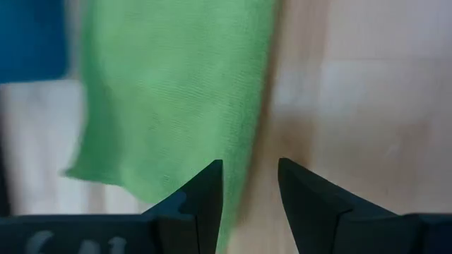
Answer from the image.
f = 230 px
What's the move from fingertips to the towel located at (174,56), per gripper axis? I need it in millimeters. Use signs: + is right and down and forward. (-45, -50, 57)
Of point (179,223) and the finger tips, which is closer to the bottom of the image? point (179,223)
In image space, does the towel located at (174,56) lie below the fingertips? no
